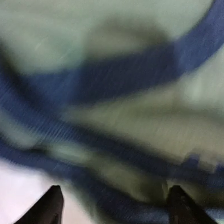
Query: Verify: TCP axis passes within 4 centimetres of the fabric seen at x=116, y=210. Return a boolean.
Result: True
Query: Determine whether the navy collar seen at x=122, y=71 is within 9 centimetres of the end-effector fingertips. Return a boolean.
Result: True
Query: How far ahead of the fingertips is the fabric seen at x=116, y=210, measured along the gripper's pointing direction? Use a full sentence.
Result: The along-axis distance from the fingertips to the fabric seen at x=116, y=210 works out to 7 millimetres.
